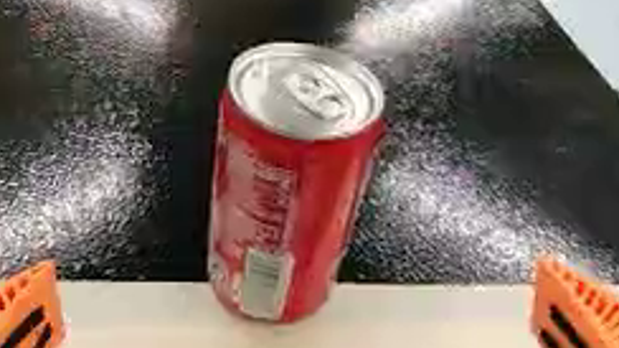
Query: Judging by the image, how wide do you think the red can at x=300, y=113 is in centimetres?
Result: ~5.3 cm
Query: How far away does the red can at x=300, y=113 sit from the point where this was shot in centimetres?
Result: ~19.5 cm
Query: Measure longest side of the red can at x=300, y=113. (Unit: centimetres)
Result: ~10.7 cm
